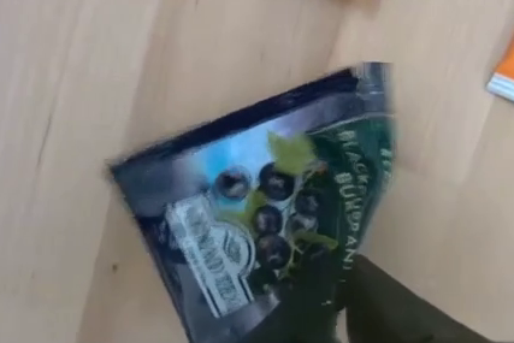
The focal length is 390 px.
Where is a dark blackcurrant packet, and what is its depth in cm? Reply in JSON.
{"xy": [252, 194], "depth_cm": 9.2}
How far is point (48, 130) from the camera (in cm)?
9.5
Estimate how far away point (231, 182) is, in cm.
9.1
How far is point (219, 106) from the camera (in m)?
0.094
